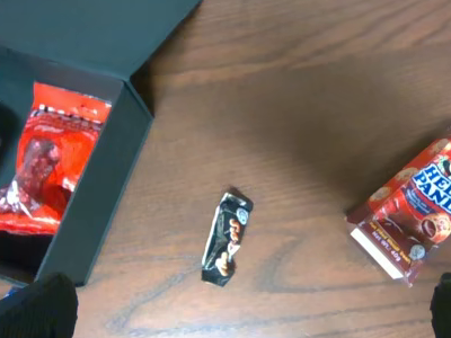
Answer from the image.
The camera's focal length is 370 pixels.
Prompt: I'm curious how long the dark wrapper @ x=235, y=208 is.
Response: 3.2 inches

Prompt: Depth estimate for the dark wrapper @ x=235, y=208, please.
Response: 13.4 inches

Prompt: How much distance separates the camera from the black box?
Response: 13.1 inches

